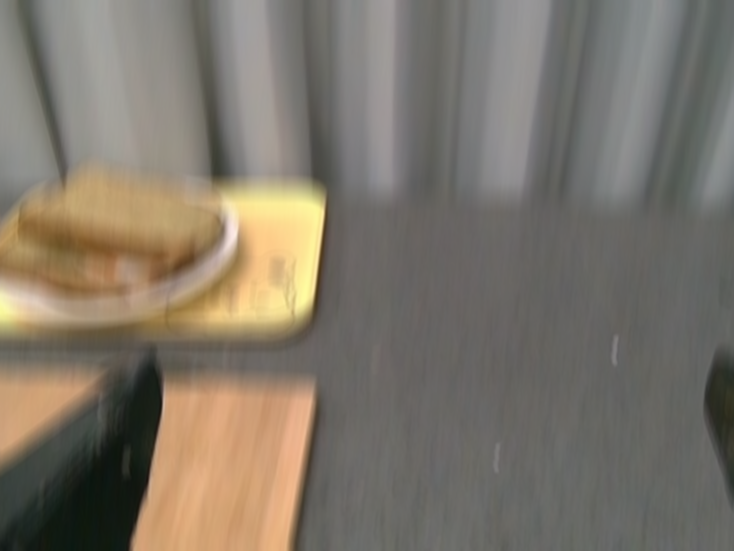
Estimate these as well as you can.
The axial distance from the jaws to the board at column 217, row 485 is 17.5 centimeters.
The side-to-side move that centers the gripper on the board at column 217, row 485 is 9.3 centimeters left.
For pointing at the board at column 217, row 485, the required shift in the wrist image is down.
